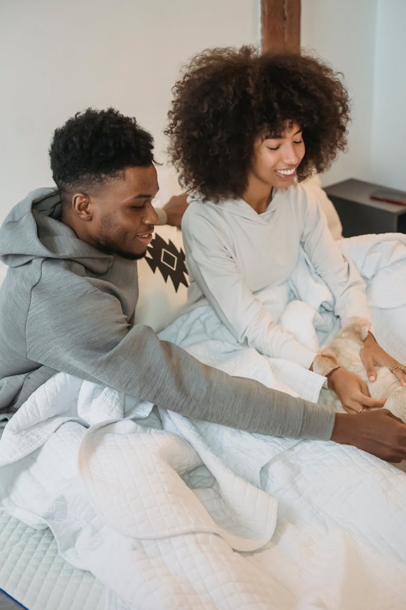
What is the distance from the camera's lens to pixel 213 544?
115 centimetres

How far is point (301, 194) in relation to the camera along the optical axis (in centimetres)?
184

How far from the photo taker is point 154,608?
1.03 m

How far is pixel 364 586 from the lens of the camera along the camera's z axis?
113cm

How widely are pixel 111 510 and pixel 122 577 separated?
0.40ft

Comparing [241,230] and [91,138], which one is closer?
[91,138]

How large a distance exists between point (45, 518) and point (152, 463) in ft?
0.75

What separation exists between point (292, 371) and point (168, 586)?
0.58 metres

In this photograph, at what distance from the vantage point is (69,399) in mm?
1419

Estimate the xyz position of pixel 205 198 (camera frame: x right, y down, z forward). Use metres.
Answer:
(0.01, -0.26, 1.70)

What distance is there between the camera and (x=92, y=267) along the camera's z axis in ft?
4.69

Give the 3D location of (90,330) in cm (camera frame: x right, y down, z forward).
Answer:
(-20, 5, 128)

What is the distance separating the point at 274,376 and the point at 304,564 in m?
0.43

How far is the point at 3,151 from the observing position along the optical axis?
201 centimetres

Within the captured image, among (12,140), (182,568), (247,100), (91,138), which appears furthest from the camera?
(12,140)

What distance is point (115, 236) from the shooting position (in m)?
1.43

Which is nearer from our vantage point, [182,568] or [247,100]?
[182,568]

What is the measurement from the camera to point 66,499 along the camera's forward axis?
1.27m

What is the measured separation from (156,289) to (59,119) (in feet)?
2.31

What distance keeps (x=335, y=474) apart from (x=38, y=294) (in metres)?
0.64

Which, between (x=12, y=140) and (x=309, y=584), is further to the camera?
(x=12, y=140)

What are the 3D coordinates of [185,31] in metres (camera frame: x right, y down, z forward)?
(-0.06, -0.92, 2.38)

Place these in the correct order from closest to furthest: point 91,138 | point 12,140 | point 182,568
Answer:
point 182,568, point 91,138, point 12,140
